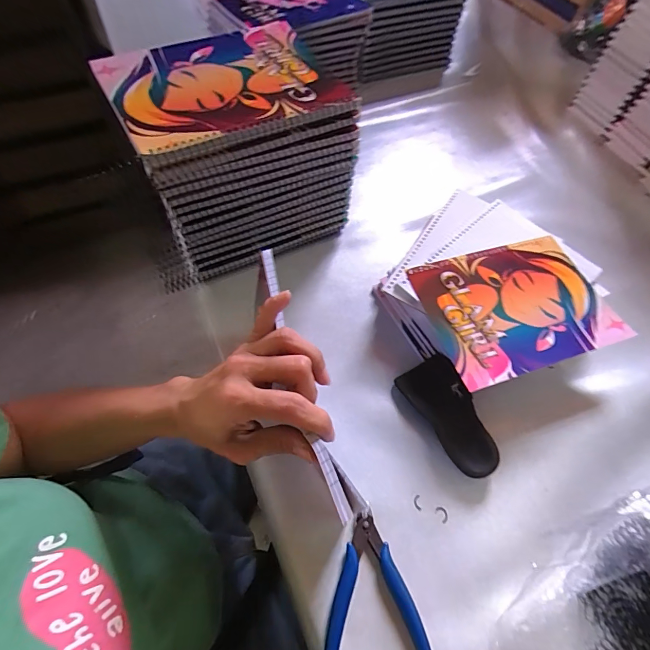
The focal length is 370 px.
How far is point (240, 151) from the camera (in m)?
0.34
